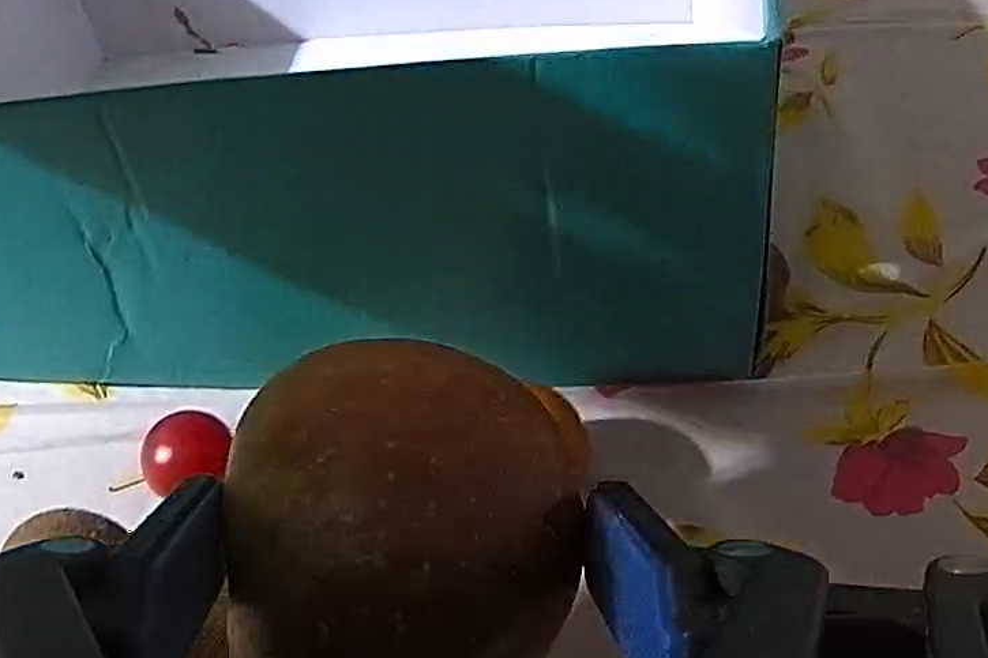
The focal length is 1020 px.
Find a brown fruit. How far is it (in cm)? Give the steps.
Pixel: (399, 493)
Edges: (226, 548), (581, 548)
Size in pixels = 581 - 226 = 355 px
Real size ≈ 4.4 cm
Depth = focal length · real size / size in pixels = 1020 · 4.4 / 355 = 12.6 cm
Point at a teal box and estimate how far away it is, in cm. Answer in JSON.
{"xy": [444, 68], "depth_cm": 21.8}
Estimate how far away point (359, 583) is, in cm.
11.2
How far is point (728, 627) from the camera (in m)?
0.079
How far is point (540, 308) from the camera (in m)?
0.265
